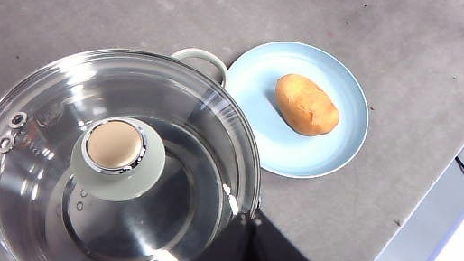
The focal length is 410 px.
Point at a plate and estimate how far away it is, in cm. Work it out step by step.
Position in the image: (292, 154)
Opposite edges: (273, 43), (332, 172)
Apparent size = sqrt((332 - 273)^2 + (172 - 43)^2) = 142 px
Actual size: about 20.0 cm
Depth = focal length * actual size / apparent size = 410 * 20.0 / 142 = 57.7 cm
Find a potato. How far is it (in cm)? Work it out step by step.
Position in the image: (307, 107)
Opposite edges: (278, 80), (329, 131)
Apparent size = sqrt((329 - 278)^2 + (131 - 80)^2) = 72 px
Actual size: about 9.1 cm
Depth = focal length * actual size / apparent size = 410 * 9.1 / 72 = 51.8 cm
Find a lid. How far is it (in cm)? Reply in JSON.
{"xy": [114, 162], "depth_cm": 30.5}
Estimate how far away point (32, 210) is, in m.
0.370
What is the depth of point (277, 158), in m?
0.529
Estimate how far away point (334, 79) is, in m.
0.581
